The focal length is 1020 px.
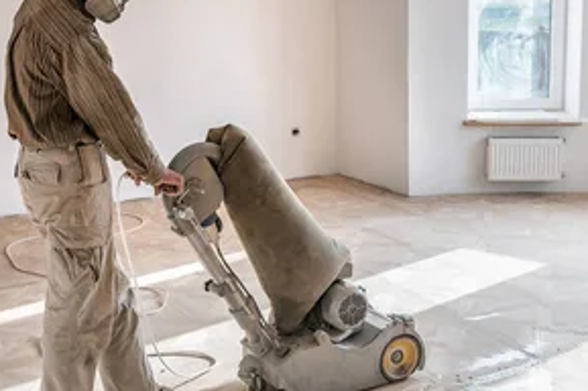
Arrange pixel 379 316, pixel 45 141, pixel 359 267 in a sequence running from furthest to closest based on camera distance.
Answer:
pixel 359 267
pixel 379 316
pixel 45 141

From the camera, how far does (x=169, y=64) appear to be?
6630mm

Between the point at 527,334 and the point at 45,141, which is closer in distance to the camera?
the point at 45,141

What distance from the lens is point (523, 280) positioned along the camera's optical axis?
4.74m

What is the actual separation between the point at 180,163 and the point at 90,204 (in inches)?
15.1

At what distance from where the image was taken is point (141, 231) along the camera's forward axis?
5.88 meters

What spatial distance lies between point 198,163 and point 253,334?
2.05 ft

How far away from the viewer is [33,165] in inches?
113

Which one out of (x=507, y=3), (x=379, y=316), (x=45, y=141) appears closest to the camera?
(x=45, y=141)

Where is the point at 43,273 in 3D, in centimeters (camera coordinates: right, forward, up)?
(-124, 501, -39)

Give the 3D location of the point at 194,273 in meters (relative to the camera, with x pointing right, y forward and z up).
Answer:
(-0.49, 5.00, -0.39)

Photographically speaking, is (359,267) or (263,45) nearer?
(359,267)

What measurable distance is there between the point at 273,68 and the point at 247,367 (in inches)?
151

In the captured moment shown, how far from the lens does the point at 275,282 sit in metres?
3.37

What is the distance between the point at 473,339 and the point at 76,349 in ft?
5.60

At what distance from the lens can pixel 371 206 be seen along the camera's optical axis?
6.28 m

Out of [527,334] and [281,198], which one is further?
[527,334]

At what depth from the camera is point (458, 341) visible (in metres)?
3.99

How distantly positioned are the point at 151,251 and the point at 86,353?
2455 mm

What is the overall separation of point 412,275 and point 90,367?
7.07 ft

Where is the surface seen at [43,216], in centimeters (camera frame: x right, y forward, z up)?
(-72, 290, -6)

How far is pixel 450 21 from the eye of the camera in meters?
6.36

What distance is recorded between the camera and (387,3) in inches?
256
